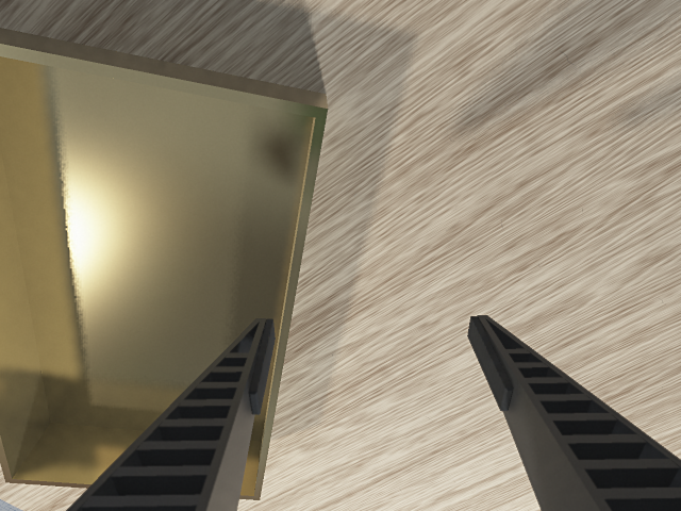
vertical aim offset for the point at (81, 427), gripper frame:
down: 13 centimetres
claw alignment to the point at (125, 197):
left: 11 centimetres and up: 2 centimetres
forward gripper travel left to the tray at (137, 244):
8 centimetres
